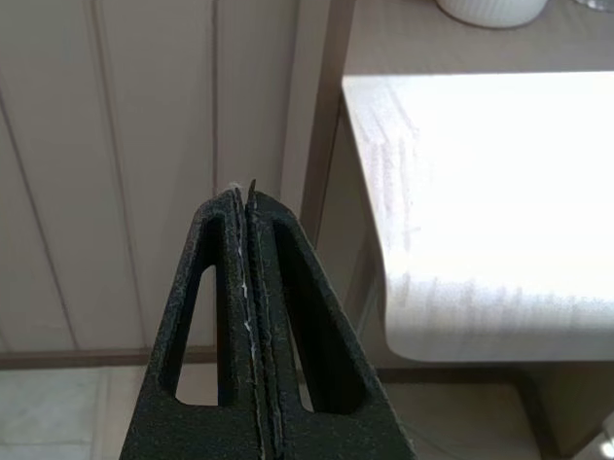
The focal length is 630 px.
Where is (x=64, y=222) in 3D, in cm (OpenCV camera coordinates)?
(-31.7, -1.0, 79.8)

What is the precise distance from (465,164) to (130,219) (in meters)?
0.50

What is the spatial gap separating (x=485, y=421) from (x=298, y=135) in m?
0.72

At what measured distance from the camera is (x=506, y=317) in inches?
15.27

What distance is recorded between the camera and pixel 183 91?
2.233 ft

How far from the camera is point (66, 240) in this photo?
823 millimetres

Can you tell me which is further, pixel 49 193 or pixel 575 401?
pixel 575 401

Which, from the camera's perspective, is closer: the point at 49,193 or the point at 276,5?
the point at 276,5

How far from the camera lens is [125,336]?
1.00m

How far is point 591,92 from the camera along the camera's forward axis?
506mm

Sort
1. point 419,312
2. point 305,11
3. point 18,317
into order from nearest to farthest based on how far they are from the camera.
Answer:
1. point 419,312
2. point 305,11
3. point 18,317

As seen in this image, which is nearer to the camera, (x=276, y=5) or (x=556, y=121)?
(x=556, y=121)

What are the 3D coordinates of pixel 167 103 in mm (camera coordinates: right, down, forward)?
(-153, -139, 688)

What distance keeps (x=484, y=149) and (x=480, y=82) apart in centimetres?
7.5

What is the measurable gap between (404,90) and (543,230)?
5.70 inches

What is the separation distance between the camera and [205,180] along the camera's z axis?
2.560 feet

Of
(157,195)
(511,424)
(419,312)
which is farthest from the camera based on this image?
(511,424)

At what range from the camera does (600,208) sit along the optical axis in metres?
0.43

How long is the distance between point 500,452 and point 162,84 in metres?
0.80

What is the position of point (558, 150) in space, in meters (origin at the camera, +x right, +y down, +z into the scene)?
(0.162, -0.053, 0.461)

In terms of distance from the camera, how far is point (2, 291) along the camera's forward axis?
88.6 cm

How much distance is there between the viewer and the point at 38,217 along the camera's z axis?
0.79 meters

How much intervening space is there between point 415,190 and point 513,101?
0.408ft
